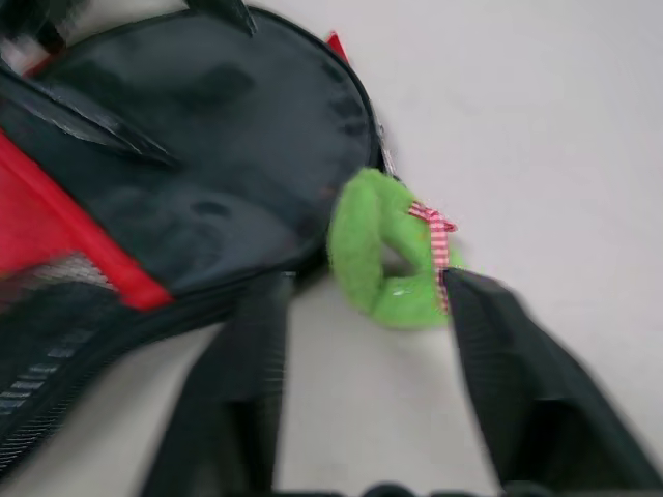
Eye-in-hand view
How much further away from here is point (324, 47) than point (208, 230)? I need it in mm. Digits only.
65
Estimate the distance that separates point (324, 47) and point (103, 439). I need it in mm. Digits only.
231
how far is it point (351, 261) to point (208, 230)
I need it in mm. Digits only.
65
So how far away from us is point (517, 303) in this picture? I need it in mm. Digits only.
78
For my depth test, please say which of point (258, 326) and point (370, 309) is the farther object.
point (370, 309)
